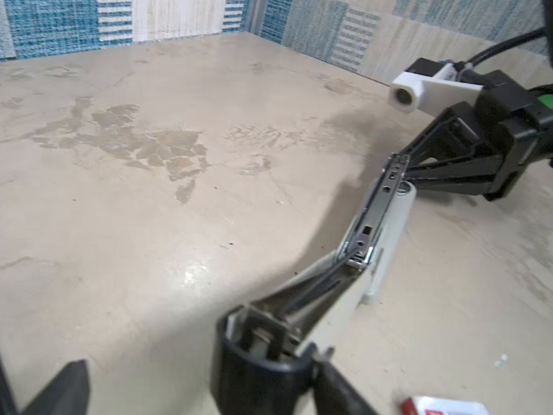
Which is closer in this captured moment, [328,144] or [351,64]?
[328,144]

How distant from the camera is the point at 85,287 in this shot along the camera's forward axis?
0.16 meters

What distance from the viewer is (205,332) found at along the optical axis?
173 mm

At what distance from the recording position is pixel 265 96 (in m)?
0.46

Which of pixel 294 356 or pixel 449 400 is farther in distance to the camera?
pixel 449 400

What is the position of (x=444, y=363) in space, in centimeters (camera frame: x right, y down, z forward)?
(9.5, 8.7, 21.6)

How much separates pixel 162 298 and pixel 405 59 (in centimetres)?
67.5

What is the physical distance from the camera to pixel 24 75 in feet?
1.04

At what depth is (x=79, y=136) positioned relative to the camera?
0.865 ft

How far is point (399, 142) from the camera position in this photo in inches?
18.02

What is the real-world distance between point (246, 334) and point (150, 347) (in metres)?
0.09

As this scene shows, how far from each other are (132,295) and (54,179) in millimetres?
123

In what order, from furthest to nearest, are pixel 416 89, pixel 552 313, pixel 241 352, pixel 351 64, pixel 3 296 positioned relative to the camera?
pixel 351 64 → pixel 416 89 → pixel 552 313 → pixel 3 296 → pixel 241 352

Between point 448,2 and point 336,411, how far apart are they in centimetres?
70.9

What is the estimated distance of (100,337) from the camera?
14.8 cm

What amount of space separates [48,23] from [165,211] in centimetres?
39.4

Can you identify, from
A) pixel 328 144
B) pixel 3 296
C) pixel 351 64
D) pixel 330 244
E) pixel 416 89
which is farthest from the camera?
pixel 351 64

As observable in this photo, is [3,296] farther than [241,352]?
Yes

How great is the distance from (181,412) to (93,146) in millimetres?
227

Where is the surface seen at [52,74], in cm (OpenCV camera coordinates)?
(-28.5, -16.1, 33.7)

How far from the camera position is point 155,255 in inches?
7.74

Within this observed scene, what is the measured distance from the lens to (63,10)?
1.310 feet

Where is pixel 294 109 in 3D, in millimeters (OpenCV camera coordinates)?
(21, -131, 455)
